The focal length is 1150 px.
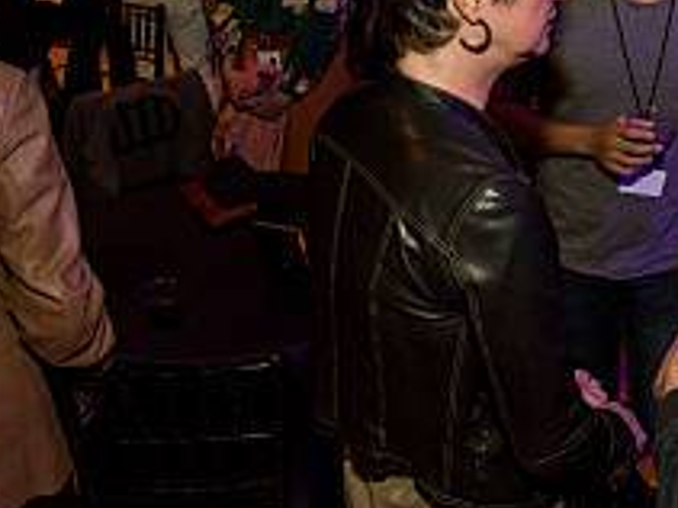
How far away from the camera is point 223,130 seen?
394 centimetres

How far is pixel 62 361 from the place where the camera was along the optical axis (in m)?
2.25

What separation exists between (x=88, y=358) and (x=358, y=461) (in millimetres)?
652

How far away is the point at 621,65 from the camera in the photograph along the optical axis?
270cm

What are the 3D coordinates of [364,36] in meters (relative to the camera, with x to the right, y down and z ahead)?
(0.05, -0.35, 1.89)

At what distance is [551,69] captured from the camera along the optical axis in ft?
9.19

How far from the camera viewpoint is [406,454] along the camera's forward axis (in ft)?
5.73

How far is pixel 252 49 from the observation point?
12.6 feet

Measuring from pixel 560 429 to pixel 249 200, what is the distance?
1.87 metres

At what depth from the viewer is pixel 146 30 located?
226 inches

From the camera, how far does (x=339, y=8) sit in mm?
3784

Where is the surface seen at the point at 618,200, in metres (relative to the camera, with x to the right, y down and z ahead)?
(0.67, -0.13, 2.71)

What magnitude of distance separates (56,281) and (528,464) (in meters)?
0.94

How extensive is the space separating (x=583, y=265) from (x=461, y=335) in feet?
4.11

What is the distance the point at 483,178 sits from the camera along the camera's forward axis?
1.57 m

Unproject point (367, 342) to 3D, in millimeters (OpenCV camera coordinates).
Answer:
(47, 132, 1737)

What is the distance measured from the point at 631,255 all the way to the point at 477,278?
4.25ft
